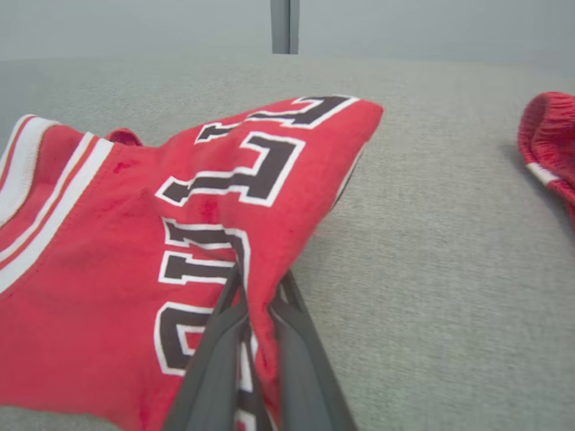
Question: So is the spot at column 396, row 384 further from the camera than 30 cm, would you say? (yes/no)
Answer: No.

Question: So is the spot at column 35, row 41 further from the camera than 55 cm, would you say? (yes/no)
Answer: Yes.

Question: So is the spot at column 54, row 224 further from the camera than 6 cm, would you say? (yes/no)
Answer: Yes.

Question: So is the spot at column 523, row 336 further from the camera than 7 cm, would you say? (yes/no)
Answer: Yes.

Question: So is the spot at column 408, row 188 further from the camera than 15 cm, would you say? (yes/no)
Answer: Yes.

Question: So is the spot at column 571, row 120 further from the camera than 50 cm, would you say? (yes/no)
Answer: No.

